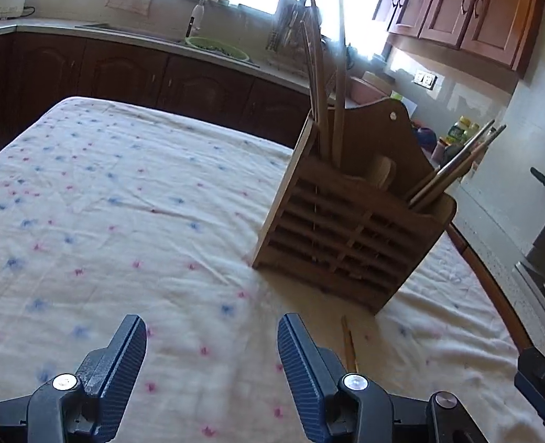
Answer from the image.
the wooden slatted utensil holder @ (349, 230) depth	27.1 cm
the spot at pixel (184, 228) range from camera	29.8 cm
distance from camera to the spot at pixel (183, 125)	50.7 cm
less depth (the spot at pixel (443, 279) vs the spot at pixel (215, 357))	the spot at pixel (215, 357)
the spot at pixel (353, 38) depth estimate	178.2 cm
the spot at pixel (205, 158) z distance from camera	44.2 cm
